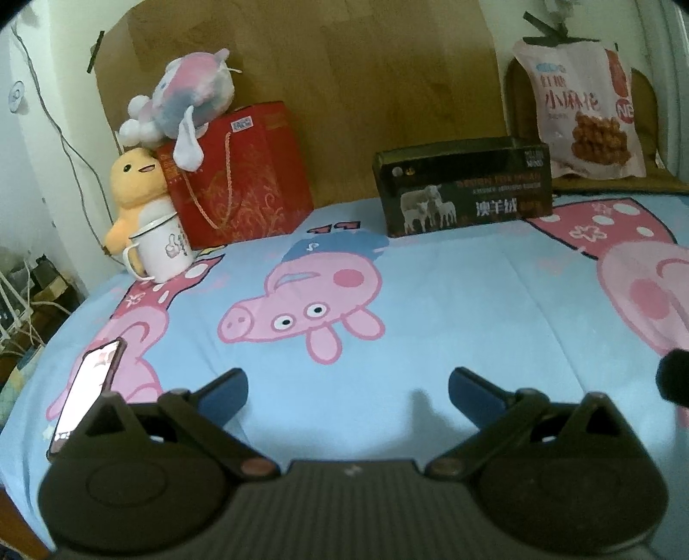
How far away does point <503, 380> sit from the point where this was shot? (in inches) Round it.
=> I'd estimate 7 in.
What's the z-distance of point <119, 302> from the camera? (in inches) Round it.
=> It's roughly 16 in from the lens.
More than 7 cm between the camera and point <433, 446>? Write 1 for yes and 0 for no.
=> 1
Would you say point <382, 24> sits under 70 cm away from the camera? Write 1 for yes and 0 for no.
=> 1
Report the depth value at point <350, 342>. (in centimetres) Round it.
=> About 22 cm.
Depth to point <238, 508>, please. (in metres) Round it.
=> Its depth is about 0.04 m.
